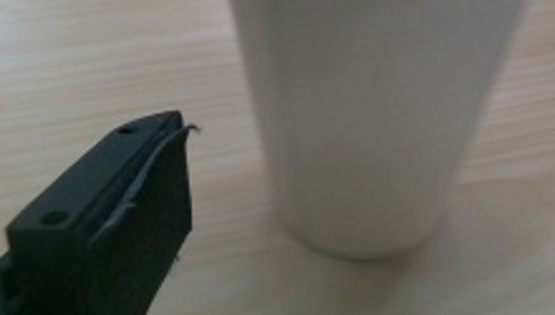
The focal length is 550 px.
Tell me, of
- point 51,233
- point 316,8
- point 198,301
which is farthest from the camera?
point 198,301

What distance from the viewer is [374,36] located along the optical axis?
0.090 m

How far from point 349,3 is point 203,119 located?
11.5 centimetres

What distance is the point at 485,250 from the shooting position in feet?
0.491

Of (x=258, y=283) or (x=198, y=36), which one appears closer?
(x=258, y=283)

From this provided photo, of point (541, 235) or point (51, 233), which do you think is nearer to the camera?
point (51, 233)

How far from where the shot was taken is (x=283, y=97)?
0.368ft

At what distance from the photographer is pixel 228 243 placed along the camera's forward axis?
0.510 feet

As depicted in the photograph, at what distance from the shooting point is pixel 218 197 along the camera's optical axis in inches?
6.61

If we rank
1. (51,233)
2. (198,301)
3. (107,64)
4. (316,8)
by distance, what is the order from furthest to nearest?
(107,64) > (198,301) > (316,8) > (51,233)

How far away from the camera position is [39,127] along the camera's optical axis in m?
0.194

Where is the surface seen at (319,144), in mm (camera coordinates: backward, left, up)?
(-117, -9, 3)

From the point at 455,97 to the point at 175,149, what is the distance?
0.056 meters

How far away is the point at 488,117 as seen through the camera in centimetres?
19.1

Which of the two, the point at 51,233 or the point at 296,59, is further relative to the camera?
the point at 296,59

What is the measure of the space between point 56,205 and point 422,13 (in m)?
0.060

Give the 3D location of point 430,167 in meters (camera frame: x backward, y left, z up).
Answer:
(-0.125, -0.036, -0.002)

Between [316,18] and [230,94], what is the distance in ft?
0.380

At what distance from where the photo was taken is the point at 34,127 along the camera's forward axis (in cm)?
19.4

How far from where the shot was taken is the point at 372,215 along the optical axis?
13.4cm

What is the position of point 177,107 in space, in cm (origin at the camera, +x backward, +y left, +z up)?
(-19.9, 3.5, 1.8)

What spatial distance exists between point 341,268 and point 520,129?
8.7cm

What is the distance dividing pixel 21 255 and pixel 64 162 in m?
0.121
